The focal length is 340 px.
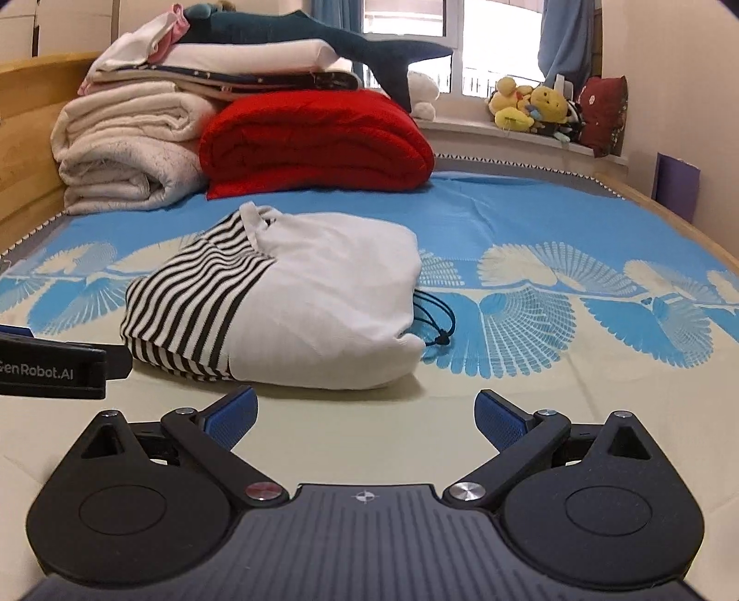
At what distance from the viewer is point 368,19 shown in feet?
5.152

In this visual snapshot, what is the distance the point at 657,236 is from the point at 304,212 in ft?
2.978

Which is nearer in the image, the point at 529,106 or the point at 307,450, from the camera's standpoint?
the point at 307,450

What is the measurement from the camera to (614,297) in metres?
0.424

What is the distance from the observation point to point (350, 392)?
11.57 inches

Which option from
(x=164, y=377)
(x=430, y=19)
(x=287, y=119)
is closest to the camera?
(x=164, y=377)

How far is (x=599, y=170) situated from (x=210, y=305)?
1.551 m

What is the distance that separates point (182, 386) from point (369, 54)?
95.0 centimetres

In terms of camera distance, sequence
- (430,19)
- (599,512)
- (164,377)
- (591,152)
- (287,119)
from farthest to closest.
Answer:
(430,19) > (591,152) > (287,119) > (164,377) > (599,512)

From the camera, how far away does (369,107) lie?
71.2 centimetres

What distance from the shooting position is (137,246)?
0.575 m

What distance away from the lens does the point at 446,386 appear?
11.80 inches

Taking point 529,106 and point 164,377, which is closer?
point 164,377

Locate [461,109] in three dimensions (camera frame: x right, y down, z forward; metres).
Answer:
(0.555, -1.154, 1.710)

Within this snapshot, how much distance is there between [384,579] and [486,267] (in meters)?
0.496

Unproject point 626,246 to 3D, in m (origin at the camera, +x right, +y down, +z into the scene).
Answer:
(0.574, -0.138, 0.590)

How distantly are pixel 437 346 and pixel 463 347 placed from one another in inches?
1.10

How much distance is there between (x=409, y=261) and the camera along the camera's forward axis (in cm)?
34.4

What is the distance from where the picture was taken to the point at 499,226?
0.633m

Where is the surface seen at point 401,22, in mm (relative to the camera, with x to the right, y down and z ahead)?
(225, -1767, 1580)

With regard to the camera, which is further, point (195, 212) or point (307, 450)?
point (195, 212)

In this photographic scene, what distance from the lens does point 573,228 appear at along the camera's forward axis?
0.653 m

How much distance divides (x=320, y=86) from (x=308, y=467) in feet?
2.866
